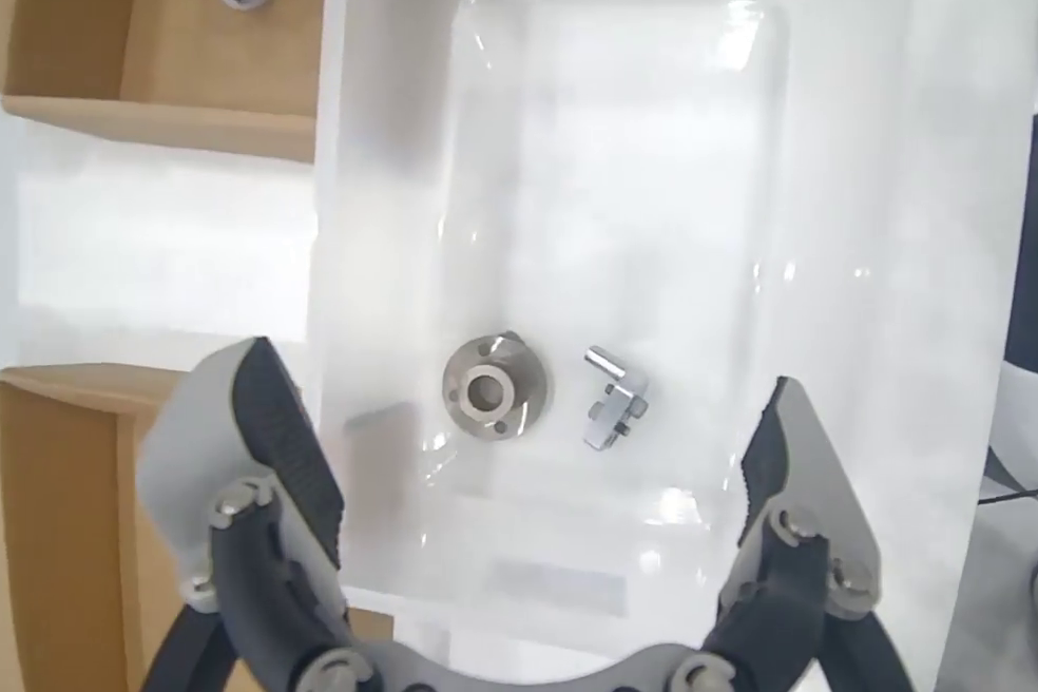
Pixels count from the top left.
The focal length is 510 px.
Operator: Could a parallel gripper set to 2 centimetres close around the round flanged metal bushing? Reply YES or NO.
Robot: NO
Operator: Length of the straight line joining the round flanged metal bushing at (498, 387) and the small metal bracket at (615, 409)? Report lengths in cm. Reply in plain English.
Robot: Measured point to point, the round flanged metal bushing and the small metal bracket are 5.9 centimetres apart.
Operator: Which is nearer to the camera, would you say: the white tray or the small metal bracket? Reply in plain English.
Robot: Looking at the white tray and the small metal bracket, the camera sits closer to the white tray.
